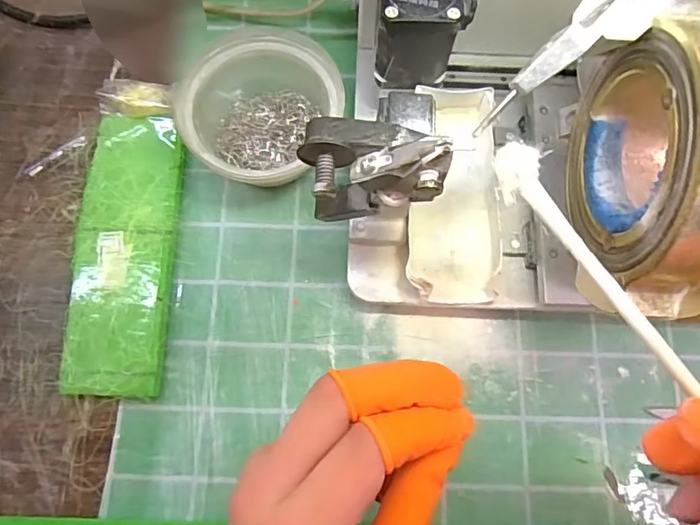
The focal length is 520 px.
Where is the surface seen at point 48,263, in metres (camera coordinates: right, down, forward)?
(-0.187, 0.000, 0.323)

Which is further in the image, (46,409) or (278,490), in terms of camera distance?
(46,409)

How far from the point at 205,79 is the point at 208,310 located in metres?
0.141

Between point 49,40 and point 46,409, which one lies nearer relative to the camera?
point 46,409

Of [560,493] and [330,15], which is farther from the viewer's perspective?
[330,15]

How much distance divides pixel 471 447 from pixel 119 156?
0.924ft

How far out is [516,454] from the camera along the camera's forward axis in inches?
11.97

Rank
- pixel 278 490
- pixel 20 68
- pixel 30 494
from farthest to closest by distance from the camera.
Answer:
pixel 20 68 > pixel 30 494 > pixel 278 490

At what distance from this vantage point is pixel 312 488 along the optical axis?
0.604 ft

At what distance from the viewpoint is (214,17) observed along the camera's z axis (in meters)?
0.383

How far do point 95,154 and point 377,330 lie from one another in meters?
0.213

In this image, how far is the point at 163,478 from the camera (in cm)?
29.6

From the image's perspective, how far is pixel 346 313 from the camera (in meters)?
0.320

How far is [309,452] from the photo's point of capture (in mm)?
191

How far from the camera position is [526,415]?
30.9 centimetres

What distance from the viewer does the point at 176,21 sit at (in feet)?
1.258

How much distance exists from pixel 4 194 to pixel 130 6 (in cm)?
16.4

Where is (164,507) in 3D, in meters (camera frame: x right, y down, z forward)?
(-0.103, 0.136, 0.293)

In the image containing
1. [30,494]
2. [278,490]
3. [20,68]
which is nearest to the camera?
[278,490]

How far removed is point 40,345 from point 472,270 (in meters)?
0.261

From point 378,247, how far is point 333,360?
74 mm

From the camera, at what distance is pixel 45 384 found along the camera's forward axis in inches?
12.00

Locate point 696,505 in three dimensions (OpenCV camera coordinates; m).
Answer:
(0.119, 0.083, 0.179)
